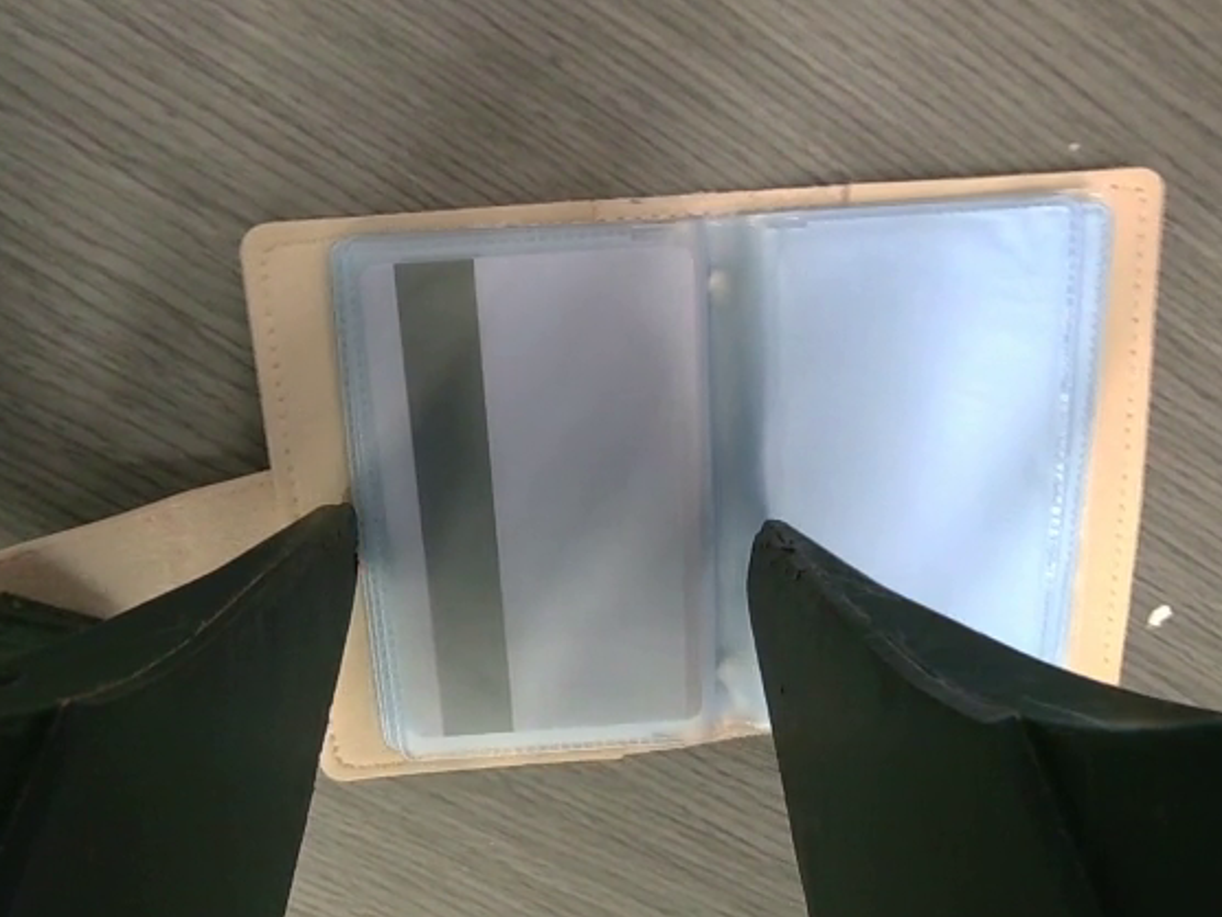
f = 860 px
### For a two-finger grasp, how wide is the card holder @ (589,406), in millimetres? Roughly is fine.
135

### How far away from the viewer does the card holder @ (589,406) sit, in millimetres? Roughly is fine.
150

